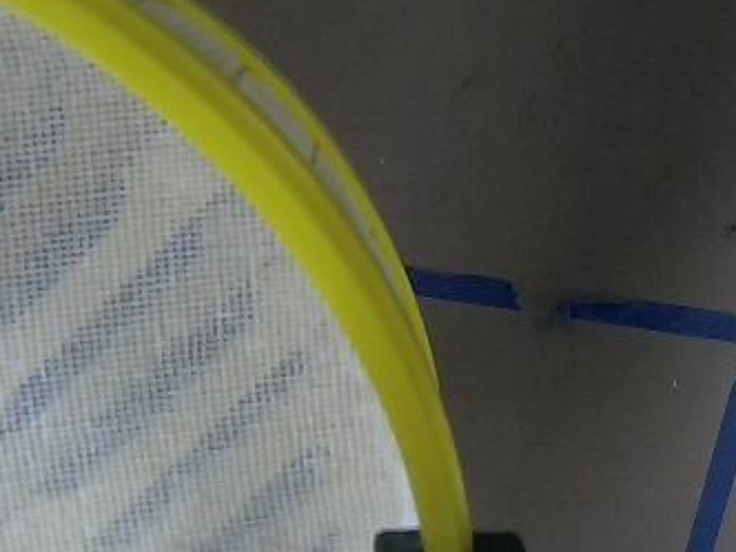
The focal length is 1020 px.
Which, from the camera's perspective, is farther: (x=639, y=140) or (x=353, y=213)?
(x=639, y=140)

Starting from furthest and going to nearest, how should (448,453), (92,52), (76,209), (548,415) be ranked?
(548,415) > (76,209) > (448,453) > (92,52)

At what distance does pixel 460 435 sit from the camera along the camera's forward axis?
35.3 cm

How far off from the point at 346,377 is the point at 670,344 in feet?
0.675

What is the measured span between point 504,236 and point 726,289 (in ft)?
0.251

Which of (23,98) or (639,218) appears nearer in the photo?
(23,98)

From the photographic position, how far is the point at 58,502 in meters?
0.178

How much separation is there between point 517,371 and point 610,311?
0.037m

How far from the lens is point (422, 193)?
1.071 ft

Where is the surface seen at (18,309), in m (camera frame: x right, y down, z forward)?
(-0.057, 0.005, 0.169)

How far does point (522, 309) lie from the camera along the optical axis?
339 mm

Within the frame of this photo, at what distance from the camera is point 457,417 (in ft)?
1.152

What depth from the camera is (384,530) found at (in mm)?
159

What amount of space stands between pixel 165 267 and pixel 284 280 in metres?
0.020

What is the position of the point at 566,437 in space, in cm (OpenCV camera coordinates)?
(6.8, 5.5, 35.4)

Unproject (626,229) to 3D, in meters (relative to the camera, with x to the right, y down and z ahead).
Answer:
(0.084, -0.015, 0.331)

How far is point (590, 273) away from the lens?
1.101 ft

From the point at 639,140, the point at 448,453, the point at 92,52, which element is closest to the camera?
the point at 92,52

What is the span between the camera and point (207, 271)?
164 millimetres

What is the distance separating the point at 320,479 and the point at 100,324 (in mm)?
45

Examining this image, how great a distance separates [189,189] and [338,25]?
16.4 centimetres

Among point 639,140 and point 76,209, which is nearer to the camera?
point 76,209

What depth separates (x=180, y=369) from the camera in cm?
17.1
